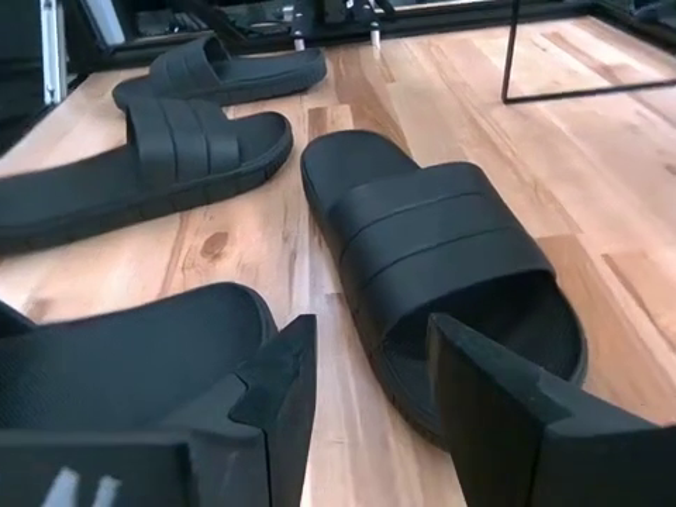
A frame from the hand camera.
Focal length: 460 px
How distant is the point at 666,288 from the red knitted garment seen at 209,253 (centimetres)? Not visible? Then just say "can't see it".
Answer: can't see it
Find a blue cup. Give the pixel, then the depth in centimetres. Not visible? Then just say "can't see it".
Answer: can't see it
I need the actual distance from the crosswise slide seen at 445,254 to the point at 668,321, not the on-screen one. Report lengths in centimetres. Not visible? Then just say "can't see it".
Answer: 13.0
